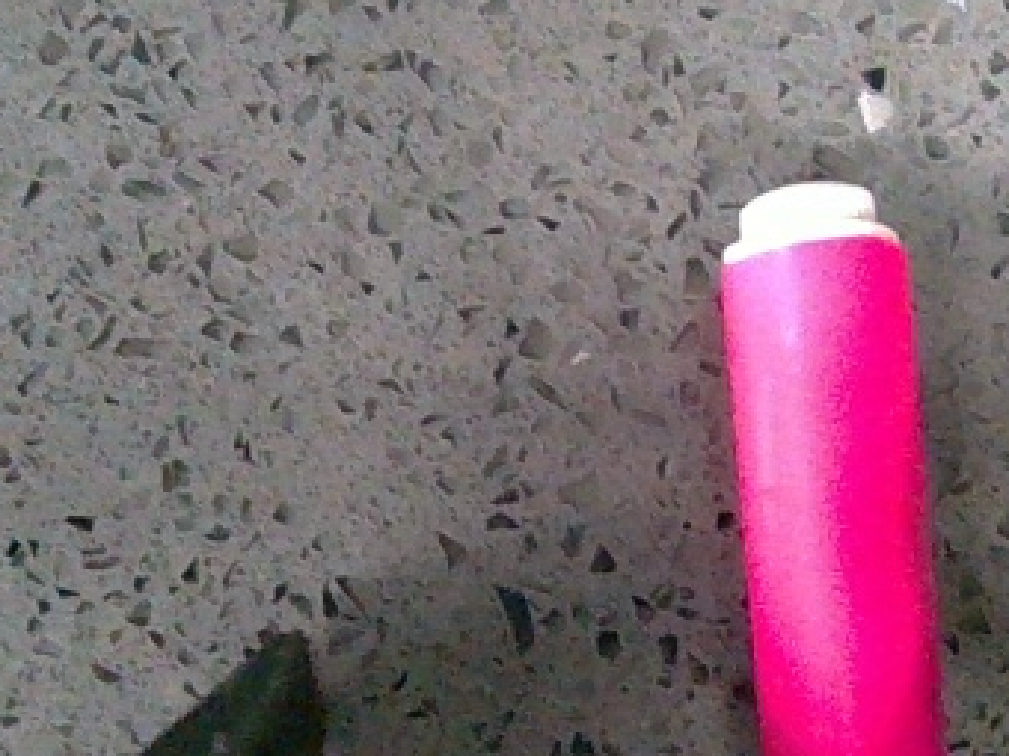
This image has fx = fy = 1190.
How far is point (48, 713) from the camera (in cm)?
10.2
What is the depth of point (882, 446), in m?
0.092
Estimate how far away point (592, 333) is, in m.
0.105
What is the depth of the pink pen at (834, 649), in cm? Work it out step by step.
Physical size ≈ 1.4 cm
Edges: (754, 656), (935, 642)
Size in pixels = √((935 - 754)² + (656 - 642)²) = 182 px
Depth = focal length · physical size / size in pixels = 1190 · 1.4 / 182 = 9.2 cm
